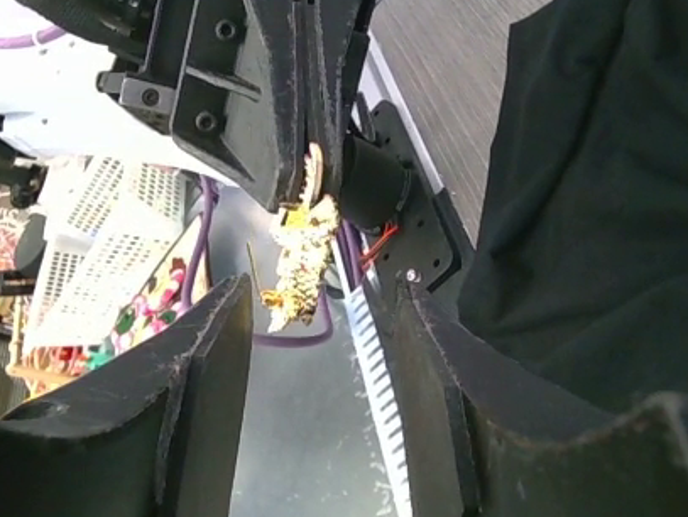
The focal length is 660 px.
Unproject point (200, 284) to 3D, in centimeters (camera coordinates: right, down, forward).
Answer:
(-16.2, 2.9, 74.5)

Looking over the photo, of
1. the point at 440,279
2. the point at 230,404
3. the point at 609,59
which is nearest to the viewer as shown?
the point at 230,404

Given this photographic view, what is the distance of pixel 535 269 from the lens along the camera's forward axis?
0.400 metres

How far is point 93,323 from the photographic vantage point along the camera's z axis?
89.7cm

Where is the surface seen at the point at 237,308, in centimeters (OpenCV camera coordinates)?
(-2.0, 0.9, 12.6)

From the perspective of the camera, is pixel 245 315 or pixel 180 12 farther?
pixel 180 12

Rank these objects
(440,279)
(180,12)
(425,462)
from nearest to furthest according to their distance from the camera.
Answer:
(425,462) → (180,12) → (440,279)

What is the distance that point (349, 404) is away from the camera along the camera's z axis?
1.664 ft

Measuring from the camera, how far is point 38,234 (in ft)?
5.319

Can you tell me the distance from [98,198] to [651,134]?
900mm

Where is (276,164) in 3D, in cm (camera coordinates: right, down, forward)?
(-1.6, -2.2, 15.4)

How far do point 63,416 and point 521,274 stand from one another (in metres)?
0.360

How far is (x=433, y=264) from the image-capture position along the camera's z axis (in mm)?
471

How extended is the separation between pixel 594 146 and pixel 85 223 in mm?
909

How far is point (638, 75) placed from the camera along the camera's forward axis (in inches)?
14.70

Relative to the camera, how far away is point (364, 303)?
529mm

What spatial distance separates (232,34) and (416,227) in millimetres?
309

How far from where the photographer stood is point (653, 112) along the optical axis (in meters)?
0.364

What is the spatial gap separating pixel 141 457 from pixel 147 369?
0.087 ft

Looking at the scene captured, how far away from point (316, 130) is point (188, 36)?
0.077 m

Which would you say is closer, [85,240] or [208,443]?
[208,443]

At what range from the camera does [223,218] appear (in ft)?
2.610

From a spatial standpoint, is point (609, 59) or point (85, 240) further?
point (85, 240)
